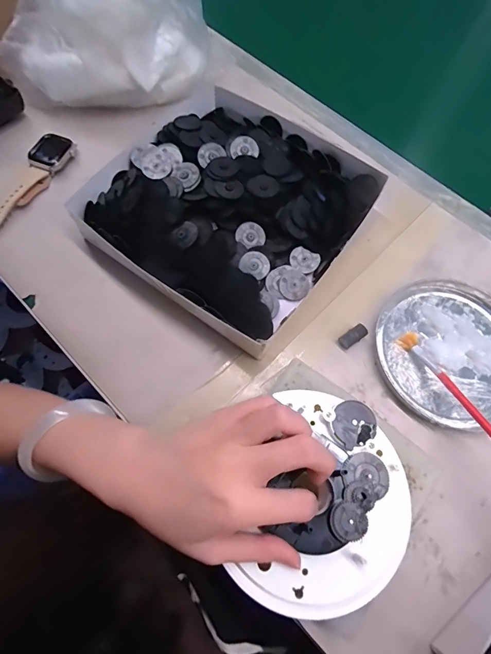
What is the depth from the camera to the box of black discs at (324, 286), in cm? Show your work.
Edges: (128, 144), (341, 293)
True size across the view ≈ 24.0 cm
Size in pixels = sqrt((341 - 128)^2 + (293 - 144)^2) = 260 px
Focal length ≈ 360 px
Depth = focal length * true size / size in pixels = 360 * 24.0 / 260 = 33.2 cm
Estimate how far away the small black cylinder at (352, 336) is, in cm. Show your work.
Edges: (339, 346), (365, 327)
True size across the view ≈ 2.8 cm
Size in pixels = sqrt((365 - 339)^2 + (346 - 327)^2) = 32 px
Depth = focal length * true size / size in pixels = 360 * 2.8 / 32 = 31.5 cm
